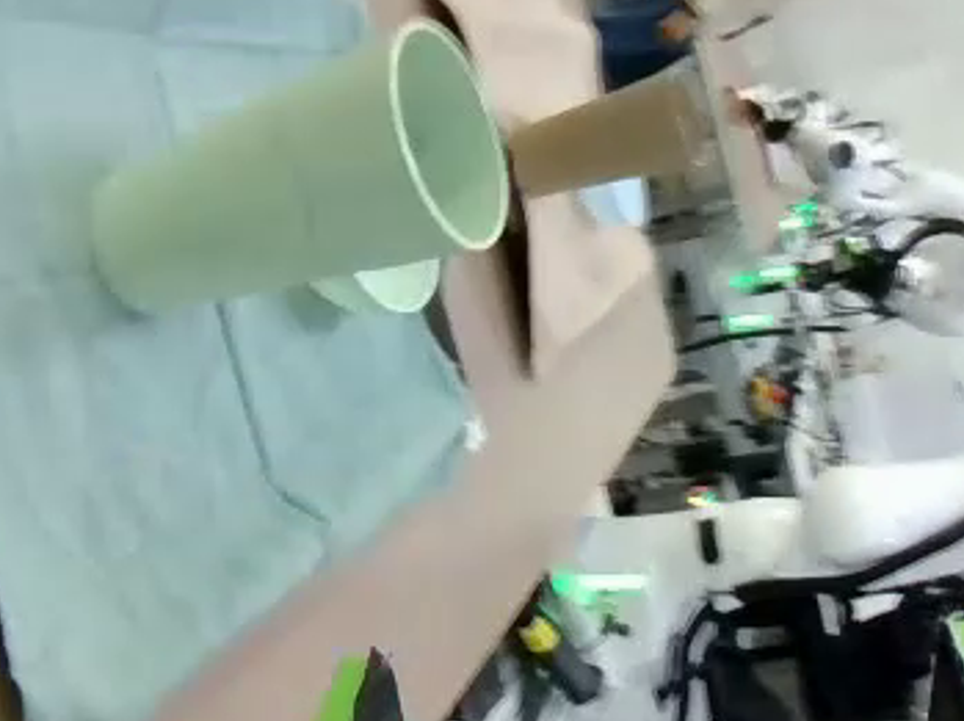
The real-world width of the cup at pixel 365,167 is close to 69 millimeters.
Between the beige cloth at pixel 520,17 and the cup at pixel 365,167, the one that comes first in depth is the cup.
